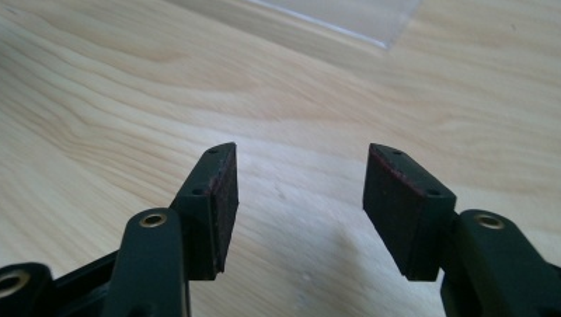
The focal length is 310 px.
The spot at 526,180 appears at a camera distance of 135 millimeters.
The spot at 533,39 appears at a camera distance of 185 millimeters.
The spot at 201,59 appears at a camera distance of 178 millimeters.
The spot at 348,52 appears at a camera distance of 180 millimeters.
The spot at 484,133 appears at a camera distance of 149 millimeters.
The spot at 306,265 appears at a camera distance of 117 millimeters.
